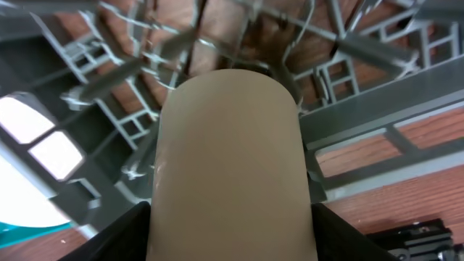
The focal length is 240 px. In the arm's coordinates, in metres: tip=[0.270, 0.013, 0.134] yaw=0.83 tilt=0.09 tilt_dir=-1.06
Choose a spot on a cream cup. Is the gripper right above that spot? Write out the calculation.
Cream cup: at (228, 167)
Where the gripper would land: (234, 97)
Gap right in the picture ≈ 0.000 m
Gap up in the picture ≈ 0.028 m (measured parallel to the ground, though from here the point appears below the landing spot)
Picture right, in the arm's axes = (cos(yaw), sin(yaw)) = (cos(0.83), sin(0.83)) = (0.675, 0.738)
Picture up, in the arm's axes = (-sin(yaw), cos(yaw)) = (-0.738, 0.675)
Move = gap right × picture right + gap up × picture up = 0.000 × (0.675, 0.738) + 0.028 × (-0.738, 0.675) = (-0.021, 0.019) m
Goal = tip + move = (0.270, 0.013) + (-0.021, 0.019) = (0.249, 0.032) m
Length of the move = √((-0.021)² + 0.019²) = 0.028 m
Lined up (within 0.02 m)? 0.028 ≥ 0.02, so no
